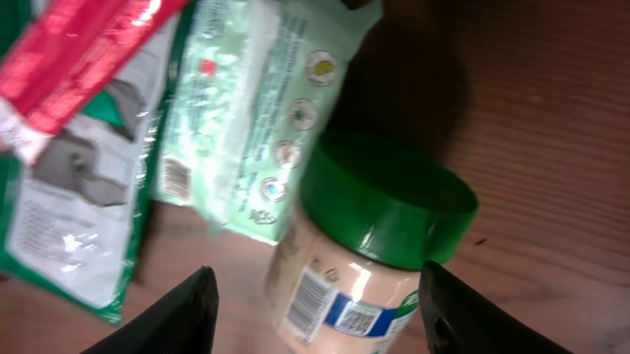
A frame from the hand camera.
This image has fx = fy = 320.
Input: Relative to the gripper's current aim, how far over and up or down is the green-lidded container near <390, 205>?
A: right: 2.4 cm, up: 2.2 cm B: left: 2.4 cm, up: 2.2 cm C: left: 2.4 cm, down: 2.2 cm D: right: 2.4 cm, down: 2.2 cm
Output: A: right: 2.4 cm, up: 2.2 cm
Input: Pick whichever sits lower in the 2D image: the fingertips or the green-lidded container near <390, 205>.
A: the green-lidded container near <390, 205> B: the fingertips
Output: B: the fingertips
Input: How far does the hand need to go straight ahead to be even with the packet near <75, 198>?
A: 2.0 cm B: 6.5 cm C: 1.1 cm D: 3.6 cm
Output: B: 6.5 cm
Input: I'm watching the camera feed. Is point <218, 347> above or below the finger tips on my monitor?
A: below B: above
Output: A: below
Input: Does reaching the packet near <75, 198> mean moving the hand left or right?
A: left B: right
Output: A: left
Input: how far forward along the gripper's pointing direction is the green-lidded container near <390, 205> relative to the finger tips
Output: 1.4 cm
